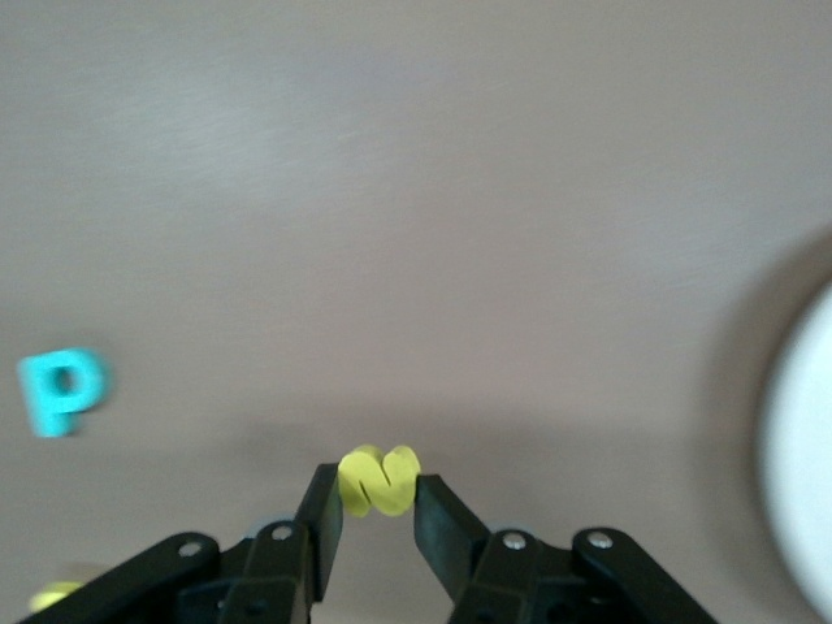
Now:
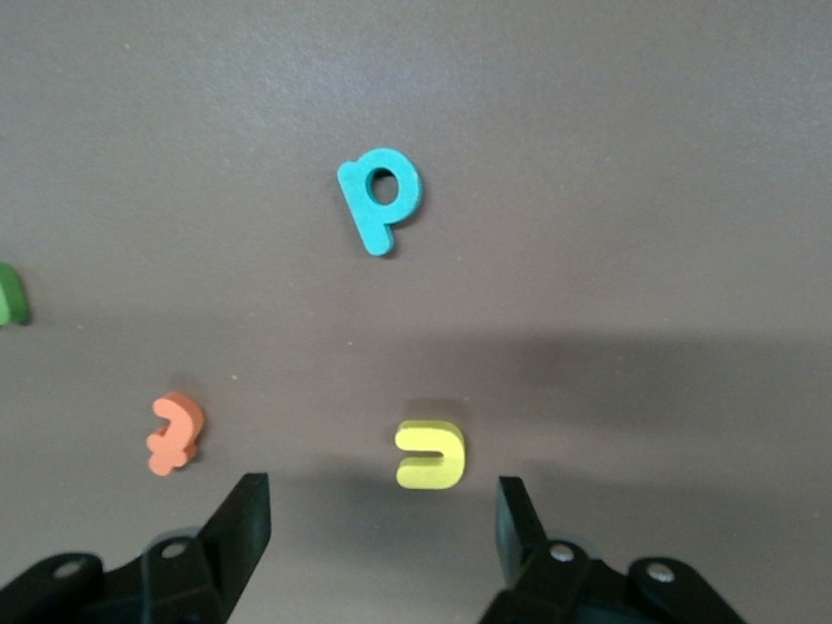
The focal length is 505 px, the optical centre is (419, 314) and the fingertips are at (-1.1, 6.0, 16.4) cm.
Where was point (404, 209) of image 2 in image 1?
[84, 401]
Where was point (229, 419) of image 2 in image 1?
out of view
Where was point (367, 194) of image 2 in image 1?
[47, 387]
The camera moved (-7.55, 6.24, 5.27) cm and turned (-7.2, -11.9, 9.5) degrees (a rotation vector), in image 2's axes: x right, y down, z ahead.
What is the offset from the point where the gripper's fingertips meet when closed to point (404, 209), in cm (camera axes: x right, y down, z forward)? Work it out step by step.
Same point in image 1: (84, 401)
Lens distortion: small
With the camera's turn undone = (84, 401) rotated by (7.2, 11.9, -9.5) degrees = (234, 371)
Parallax in x = 234 - 404 = -170 px
Pixels from centre = 234 - 419 = -185 px
Depth = (focal length * move right - pixels from centre * move ahead) / parallax = (505 * (-7.55) - (-185) * 5.27) / (-170) = (-3812.75 - (-974.95)) / (-170) = -2837.8 / (-170) = 16.7 cm
Right of the camera = (x - centre x) * depth / focal length = (404 - 419) * 16.7 / 505 = -0.5 cm
Down from the camera = (y - centre y) * depth / focal length = (209 - 314) * 16.7 / 505 = -3.5 cm
Offset = (right, down, depth) - fingertips = (-0.5, -3.5, 16.7) - (-1.1, 6.0, 16.4) = (0.6, -9.5, 0.3) cm
Between the fingers? no
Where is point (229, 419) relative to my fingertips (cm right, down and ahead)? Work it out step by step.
Same point in image 1: out of view, so can't triangulate
Depth: about 19.3 cm
Right of the camera = (x - centre x) * depth / focal length = (229 - 419) * 19.3 / 505 = -7.3 cm
Down from the camera = (y - centre y) * depth / focal length = (419 - 314) * 19.3 / 505 = 4.0 cm
Offset = (right, down, depth) - fingertips = (-7.3, 4.0, 19.3) - (-1.1, 6.0, 16.4) = (-6.2, -2.0, 2.9) cm
Between the fingers? no
